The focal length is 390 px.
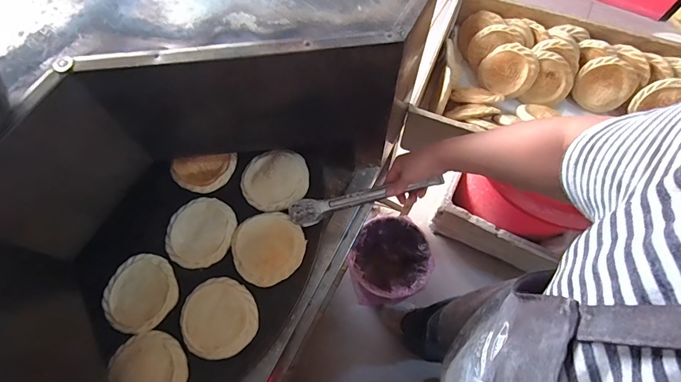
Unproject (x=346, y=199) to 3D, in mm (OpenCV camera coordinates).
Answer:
(10, 15, 672)

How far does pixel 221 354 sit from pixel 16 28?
56.5 centimetres

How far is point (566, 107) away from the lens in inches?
38.67

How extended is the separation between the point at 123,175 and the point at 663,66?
3.964 ft

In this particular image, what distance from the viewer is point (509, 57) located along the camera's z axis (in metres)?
0.960

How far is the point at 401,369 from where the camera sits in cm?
121.9

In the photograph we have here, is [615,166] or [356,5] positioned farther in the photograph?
[356,5]

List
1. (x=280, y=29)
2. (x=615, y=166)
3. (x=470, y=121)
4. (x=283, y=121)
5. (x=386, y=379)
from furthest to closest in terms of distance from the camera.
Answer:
(x=386, y=379) → (x=470, y=121) → (x=283, y=121) → (x=280, y=29) → (x=615, y=166)

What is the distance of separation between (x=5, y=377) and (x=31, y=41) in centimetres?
42.1

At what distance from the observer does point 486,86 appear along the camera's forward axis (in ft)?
3.302

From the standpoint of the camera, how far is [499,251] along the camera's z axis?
48.97 inches

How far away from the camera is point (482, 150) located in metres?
0.509

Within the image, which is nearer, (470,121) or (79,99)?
(79,99)

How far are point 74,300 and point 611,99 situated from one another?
1207 millimetres

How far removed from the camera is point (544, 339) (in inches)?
10.26

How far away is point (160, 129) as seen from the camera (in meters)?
0.658

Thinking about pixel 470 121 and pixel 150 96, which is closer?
pixel 150 96

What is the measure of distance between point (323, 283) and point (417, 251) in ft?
1.039

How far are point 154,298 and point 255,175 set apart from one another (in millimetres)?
288

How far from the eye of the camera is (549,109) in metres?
0.955

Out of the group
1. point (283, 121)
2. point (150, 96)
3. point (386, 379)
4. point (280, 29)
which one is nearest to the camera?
point (280, 29)

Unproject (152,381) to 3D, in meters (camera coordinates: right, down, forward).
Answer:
(-0.304, 0.309, 0.625)

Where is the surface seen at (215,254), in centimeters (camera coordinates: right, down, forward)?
(-23.3, 11.9, 71.9)
